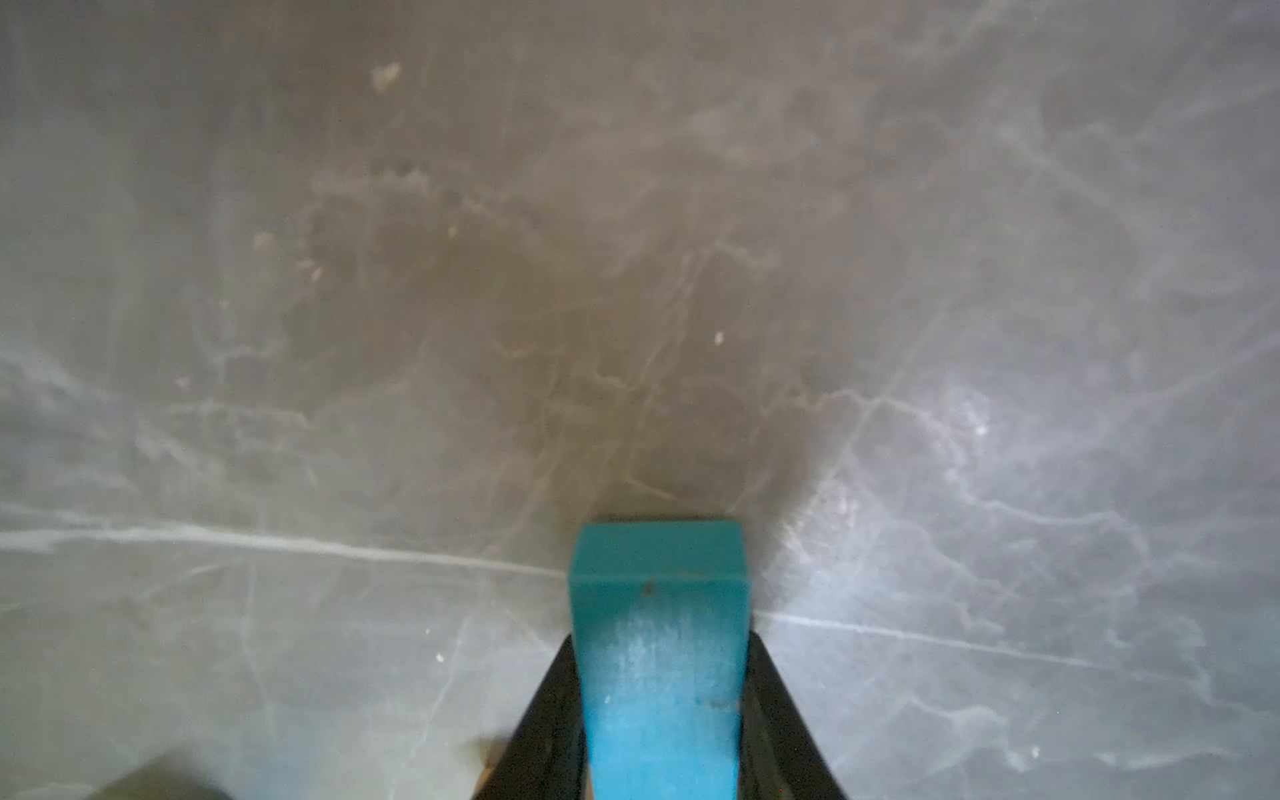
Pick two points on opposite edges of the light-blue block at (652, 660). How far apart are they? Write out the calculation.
Physical size ≈ 2.9 cm
Edges: (577, 660), (745, 660)
Size in the image = 745 - 577 = 168 px
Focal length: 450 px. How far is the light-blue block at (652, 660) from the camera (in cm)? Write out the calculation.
Depth = focal length * physical size / size in the image = 450 * 2.9 / 168 = 7.8 cm
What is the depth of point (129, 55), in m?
0.065
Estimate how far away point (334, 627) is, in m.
0.104
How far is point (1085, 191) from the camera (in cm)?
6.1
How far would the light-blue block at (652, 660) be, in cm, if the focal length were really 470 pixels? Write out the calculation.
Depth = focal length * physical size / size in the image = 470 * 2.9 / 168 = 8.1 cm
